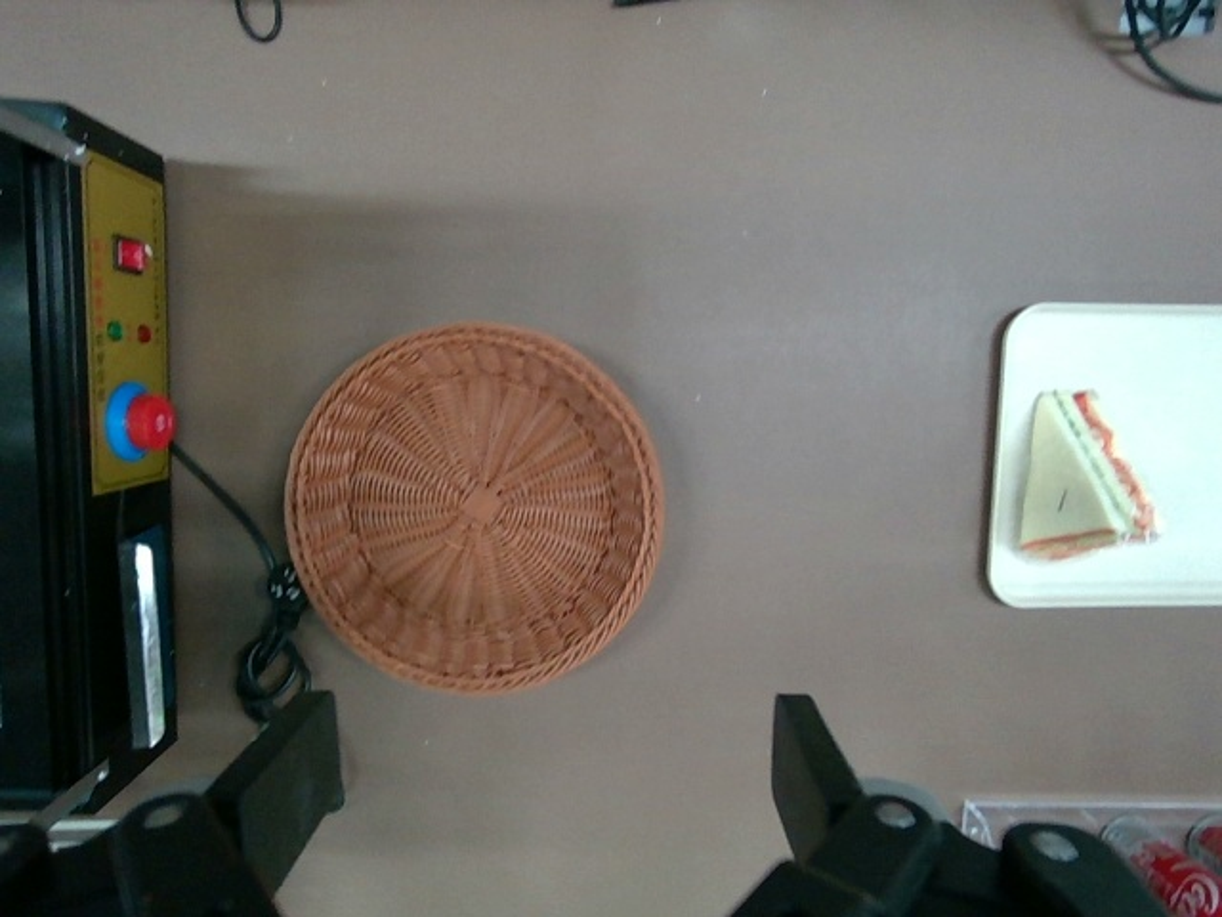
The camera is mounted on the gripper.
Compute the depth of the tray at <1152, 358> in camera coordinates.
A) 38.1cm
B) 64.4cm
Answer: B) 64.4cm
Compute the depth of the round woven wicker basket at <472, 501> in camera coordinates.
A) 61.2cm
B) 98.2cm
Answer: A) 61.2cm
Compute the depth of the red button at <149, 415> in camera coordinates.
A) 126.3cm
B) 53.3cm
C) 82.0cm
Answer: B) 53.3cm
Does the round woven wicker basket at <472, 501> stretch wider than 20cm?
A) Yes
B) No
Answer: A) Yes
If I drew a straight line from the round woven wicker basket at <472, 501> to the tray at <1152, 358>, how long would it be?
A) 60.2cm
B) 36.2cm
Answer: A) 60.2cm
